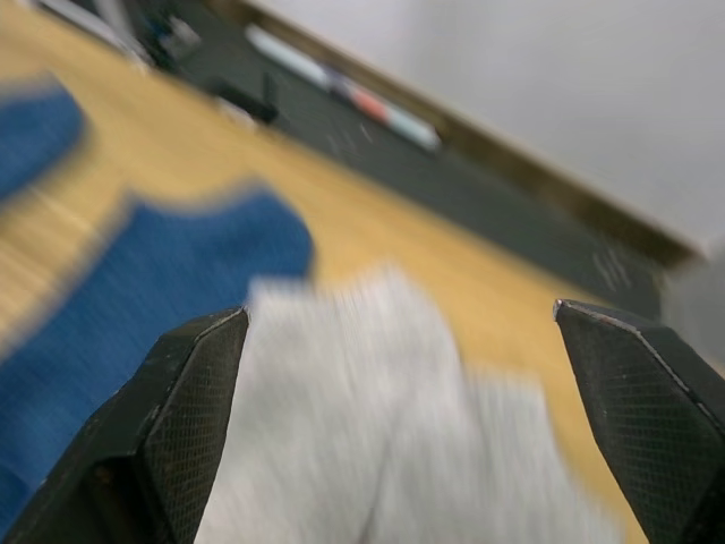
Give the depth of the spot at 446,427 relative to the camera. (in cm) 18.7 cm.
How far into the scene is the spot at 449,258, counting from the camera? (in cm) 23.0 cm.
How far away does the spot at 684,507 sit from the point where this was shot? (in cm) 6.3 cm.
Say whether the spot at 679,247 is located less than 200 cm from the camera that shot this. Yes.
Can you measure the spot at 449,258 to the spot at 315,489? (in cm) 12.5 cm.
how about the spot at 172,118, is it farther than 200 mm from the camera Yes.
